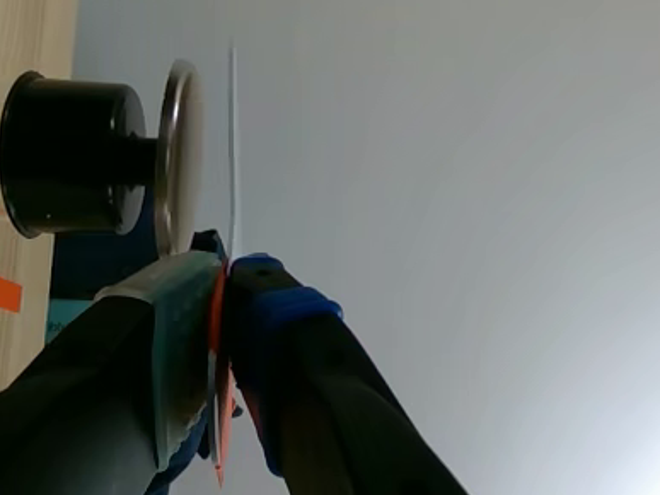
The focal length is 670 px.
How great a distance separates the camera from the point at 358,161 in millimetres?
1001

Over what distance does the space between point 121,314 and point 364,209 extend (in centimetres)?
96.1

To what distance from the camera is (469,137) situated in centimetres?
99.0

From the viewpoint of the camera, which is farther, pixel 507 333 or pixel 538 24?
pixel 507 333

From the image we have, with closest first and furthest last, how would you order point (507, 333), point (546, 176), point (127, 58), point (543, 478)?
point (127, 58) < point (546, 176) < point (507, 333) < point (543, 478)

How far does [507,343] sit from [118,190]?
113.7 cm

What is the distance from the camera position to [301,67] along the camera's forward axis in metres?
0.920

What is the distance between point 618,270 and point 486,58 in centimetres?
44.1

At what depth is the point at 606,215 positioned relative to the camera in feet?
3.518

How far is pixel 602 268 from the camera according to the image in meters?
1.125

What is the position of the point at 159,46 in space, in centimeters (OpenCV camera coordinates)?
(-23.0, -27.0, 89.0)

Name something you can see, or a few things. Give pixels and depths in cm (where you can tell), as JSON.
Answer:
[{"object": "metal cap", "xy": [178, 159], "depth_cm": 15.4}, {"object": "paddle", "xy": [229, 147]}]

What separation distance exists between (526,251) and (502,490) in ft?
2.103

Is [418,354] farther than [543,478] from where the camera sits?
No

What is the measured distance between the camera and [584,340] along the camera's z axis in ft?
3.973

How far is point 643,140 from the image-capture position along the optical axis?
101.1 cm

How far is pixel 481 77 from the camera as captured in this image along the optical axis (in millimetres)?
945

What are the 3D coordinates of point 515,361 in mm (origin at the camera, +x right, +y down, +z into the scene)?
(337, 207, 1236)
